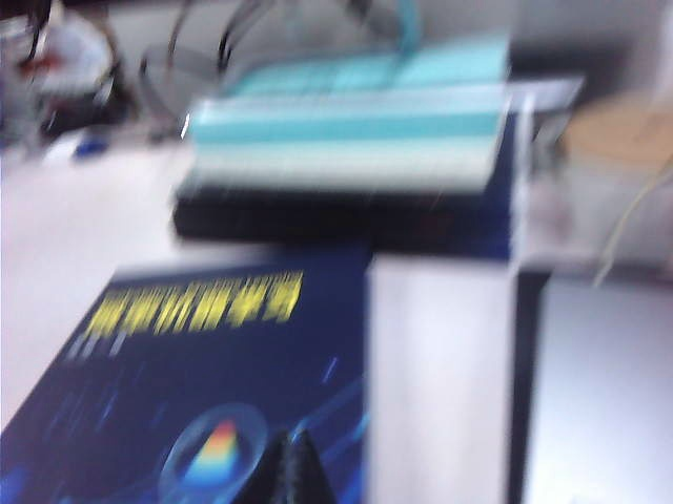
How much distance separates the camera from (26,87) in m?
0.735

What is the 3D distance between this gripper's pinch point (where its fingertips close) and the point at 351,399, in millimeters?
148

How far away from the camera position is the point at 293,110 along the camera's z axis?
0.373 meters

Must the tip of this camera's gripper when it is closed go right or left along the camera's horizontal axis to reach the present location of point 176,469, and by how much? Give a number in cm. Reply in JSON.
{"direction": "left", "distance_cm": 6.8}

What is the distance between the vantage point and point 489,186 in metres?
0.335

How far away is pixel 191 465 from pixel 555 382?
17.4cm

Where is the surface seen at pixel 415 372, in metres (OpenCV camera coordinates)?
(0.042, 0.069, 0.272)

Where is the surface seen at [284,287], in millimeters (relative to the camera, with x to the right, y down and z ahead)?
(-39, 25, 321)

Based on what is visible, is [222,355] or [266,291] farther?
[266,291]

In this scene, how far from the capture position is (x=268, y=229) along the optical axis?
389 millimetres

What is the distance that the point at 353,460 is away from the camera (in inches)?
8.32

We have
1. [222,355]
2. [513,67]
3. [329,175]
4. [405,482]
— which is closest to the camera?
[405,482]

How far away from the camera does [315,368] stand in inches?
10.19

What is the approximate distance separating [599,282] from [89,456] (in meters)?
0.285

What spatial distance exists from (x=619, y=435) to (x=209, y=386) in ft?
0.648

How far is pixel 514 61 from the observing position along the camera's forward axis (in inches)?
20.07

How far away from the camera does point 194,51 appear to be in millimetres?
609

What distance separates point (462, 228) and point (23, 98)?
0.738 metres

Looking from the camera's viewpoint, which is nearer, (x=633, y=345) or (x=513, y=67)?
(x=633, y=345)

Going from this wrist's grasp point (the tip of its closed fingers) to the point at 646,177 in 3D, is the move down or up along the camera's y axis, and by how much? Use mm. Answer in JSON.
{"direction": "up", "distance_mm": 78}

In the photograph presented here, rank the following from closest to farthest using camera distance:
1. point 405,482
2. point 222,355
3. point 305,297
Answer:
point 405,482
point 222,355
point 305,297

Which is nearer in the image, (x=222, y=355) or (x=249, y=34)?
(x=222, y=355)

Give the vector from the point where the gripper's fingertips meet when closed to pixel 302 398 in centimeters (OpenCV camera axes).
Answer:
(-1.2, 3.8, 14.8)

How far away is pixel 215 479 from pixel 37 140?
27.20 inches

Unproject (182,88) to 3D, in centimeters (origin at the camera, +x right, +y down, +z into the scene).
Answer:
(-21.6, -21.8, 64.8)

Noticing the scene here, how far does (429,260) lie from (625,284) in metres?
0.127

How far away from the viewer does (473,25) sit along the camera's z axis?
503mm
